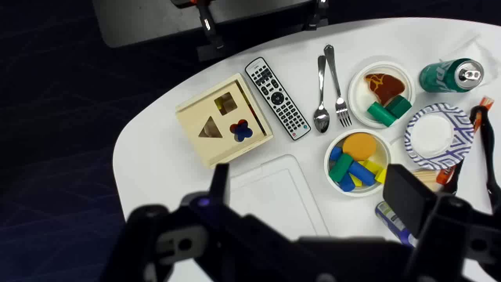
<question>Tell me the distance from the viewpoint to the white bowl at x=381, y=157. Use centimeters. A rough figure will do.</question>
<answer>68</answer>
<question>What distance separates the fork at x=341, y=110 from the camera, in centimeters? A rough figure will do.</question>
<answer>68</answer>
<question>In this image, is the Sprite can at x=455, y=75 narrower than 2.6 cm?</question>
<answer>No</answer>
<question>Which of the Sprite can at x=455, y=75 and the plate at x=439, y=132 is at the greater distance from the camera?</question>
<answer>plate</answer>
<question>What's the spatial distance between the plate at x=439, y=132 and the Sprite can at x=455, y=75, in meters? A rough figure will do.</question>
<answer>0.18</answer>
